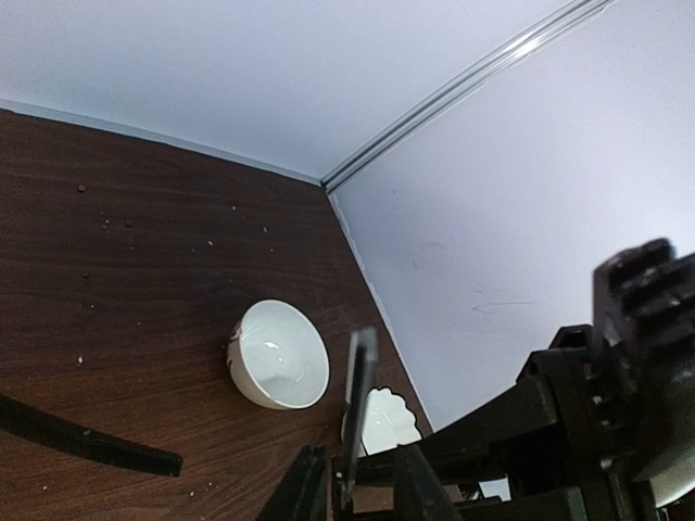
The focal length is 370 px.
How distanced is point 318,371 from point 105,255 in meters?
0.26

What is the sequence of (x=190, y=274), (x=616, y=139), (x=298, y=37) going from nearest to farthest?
(x=190, y=274)
(x=298, y=37)
(x=616, y=139)

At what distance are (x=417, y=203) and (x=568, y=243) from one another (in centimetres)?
30.2

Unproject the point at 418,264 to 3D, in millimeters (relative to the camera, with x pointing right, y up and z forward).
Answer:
(120, 14, 707)

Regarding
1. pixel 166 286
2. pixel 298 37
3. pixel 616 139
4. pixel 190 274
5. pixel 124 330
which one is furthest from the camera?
pixel 616 139

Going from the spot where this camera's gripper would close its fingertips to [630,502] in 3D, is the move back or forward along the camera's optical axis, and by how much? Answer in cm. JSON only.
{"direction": "back", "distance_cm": 1.9}

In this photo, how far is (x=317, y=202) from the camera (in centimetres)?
70.0

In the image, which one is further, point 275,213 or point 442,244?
point 442,244

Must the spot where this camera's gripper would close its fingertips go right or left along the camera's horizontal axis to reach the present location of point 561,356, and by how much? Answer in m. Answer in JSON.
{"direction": "right", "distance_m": 0.071}

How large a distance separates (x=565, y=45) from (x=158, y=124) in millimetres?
736

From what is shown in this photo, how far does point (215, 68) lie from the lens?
16.20 inches

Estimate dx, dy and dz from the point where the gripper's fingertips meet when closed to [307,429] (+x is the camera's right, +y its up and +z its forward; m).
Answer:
(-0.060, -0.136, 0.315)

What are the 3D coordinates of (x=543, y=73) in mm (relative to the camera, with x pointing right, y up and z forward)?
(358, 380, 569)

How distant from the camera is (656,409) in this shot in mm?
48

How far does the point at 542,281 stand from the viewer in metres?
0.58

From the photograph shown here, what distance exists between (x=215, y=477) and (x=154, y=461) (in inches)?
2.44

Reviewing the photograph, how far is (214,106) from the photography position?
469 millimetres

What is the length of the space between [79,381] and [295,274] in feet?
1.14

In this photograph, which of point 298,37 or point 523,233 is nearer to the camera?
point 298,37

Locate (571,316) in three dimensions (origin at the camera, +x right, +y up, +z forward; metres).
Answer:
(0.366, -0.077, 0.548)

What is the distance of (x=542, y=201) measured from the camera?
0.58 m

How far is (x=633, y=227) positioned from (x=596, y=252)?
0.265 ft

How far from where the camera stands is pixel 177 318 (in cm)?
34.6

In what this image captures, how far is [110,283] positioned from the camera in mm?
300

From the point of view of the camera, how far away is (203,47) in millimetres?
371

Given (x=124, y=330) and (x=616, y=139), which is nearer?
(x=124, y=330)

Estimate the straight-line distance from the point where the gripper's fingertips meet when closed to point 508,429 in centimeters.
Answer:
4.8
